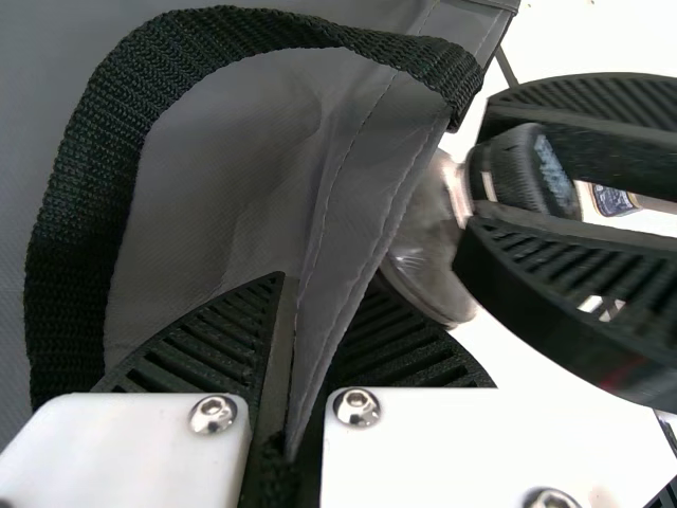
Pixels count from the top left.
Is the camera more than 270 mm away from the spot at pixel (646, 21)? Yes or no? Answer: yes
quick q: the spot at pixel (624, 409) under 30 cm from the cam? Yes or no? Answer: no
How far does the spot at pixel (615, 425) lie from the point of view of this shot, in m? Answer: 0.427 m.
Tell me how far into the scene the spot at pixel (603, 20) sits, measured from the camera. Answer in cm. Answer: 58.0 cm.
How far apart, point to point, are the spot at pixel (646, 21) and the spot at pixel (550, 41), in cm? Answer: Straight line: 20.5 cm.
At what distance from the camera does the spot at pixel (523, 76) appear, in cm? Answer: I'd estimate 49.0 cm.
